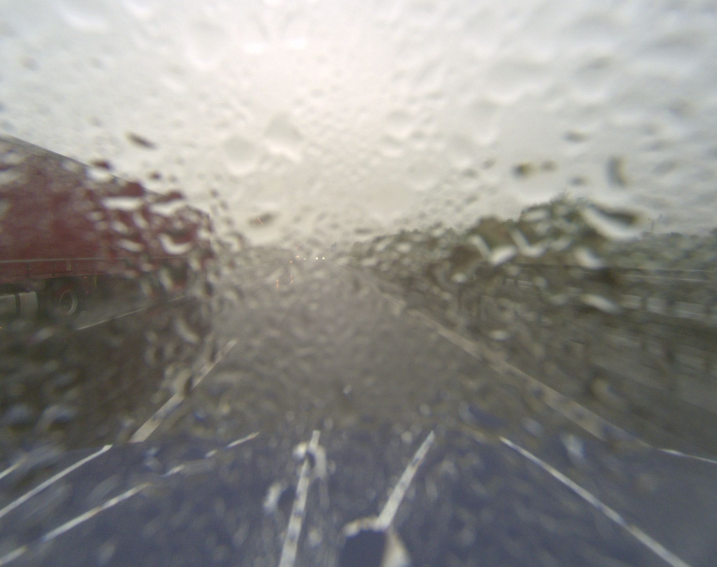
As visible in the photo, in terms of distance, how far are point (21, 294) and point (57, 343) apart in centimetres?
193

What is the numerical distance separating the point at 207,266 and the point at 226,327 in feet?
39.5

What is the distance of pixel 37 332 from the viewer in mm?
6270

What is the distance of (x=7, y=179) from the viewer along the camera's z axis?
5812mm

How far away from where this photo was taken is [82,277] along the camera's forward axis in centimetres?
806

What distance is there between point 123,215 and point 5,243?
14.1 feet

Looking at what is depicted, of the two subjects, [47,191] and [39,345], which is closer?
[39,345]

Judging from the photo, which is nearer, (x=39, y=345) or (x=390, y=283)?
(x=39, y=345)

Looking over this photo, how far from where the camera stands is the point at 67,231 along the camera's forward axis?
742 cm

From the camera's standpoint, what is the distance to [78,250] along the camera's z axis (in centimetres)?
782

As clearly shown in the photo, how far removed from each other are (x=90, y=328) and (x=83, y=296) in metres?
1.34

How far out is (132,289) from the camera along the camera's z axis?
404 inches

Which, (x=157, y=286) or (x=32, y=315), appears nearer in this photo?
(x=32, y=315)

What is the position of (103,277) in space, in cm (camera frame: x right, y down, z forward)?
(-710, -15, 884)

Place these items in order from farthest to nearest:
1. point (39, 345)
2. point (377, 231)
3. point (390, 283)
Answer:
point (390, 283)
point (39, 345)
point (377, 231)

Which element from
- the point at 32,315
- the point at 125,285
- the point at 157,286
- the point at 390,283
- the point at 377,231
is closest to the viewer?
the point at 377,231

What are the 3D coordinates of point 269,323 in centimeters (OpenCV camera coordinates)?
(-218, 94, 820)

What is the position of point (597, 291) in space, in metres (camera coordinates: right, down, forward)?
(3.57, 0.08, 5.84)

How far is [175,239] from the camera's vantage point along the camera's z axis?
13.7 m

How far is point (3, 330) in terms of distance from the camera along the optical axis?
573cm

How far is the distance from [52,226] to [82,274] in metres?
1.49

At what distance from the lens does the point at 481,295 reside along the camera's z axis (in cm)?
926

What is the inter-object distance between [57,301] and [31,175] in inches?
108
